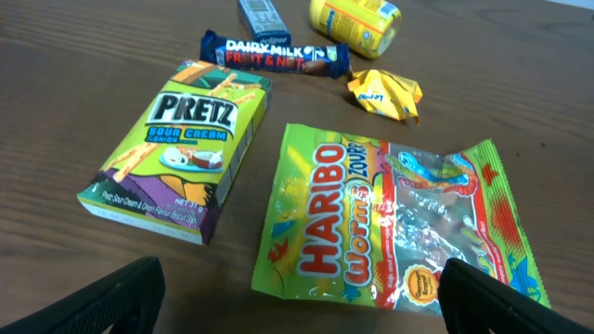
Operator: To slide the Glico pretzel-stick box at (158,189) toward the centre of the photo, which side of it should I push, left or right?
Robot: Left.
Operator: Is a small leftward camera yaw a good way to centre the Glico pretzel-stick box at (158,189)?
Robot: Yes.
